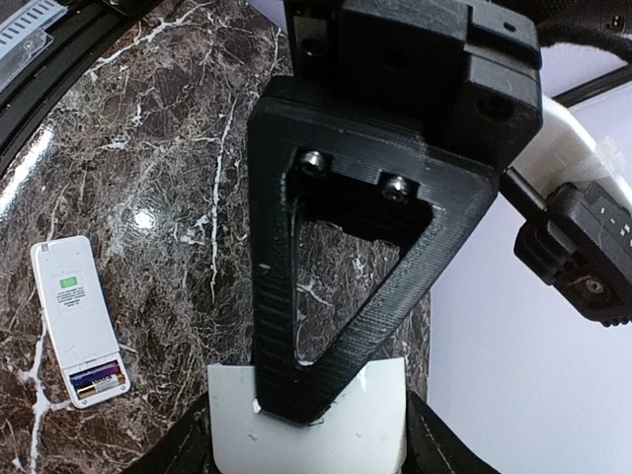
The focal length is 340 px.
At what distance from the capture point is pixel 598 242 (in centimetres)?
7.4

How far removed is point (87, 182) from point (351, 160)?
29.2 centimetres

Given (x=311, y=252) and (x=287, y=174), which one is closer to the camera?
(x=287, y=174)

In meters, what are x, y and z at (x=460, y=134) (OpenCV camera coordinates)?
(0.035, -0.023, 0.069)

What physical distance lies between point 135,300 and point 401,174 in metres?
0.277

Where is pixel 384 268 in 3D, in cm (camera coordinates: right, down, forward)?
(13.5, 5.2, 57.4)

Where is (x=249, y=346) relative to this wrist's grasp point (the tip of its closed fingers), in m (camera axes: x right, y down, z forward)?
(-0.062, 0.064, 0.254)

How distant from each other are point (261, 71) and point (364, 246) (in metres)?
0.332

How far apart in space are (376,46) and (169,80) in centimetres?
38.9

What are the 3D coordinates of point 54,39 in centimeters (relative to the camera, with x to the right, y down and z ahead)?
(-28.3, -22.3, 26.0)

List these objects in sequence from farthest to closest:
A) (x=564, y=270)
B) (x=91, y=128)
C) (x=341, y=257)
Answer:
(x=341, y=257)
(x=91, y=128)
(x=564, y=270)

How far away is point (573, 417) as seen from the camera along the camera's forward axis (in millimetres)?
377

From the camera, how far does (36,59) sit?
24.3cm

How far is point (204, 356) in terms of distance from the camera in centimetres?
30.8

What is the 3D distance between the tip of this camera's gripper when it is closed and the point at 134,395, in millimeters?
232

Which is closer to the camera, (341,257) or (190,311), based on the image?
(190,311)

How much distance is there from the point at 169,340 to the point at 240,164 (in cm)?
22.9

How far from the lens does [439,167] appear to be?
0.246 ft

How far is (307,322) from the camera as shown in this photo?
41.5 cm

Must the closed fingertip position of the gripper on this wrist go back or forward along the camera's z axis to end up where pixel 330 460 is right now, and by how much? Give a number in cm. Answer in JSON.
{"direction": "back", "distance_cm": 1.8}

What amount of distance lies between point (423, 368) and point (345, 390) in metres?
0.577

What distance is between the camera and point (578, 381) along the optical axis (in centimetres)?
40.0

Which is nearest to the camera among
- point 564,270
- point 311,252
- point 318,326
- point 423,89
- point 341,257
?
point 423,89

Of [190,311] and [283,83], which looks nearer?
[283,83]

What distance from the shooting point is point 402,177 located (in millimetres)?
77

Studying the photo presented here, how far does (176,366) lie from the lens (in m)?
0.284

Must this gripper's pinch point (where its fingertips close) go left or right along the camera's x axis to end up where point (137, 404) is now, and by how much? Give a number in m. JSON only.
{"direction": "left", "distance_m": 0.148}
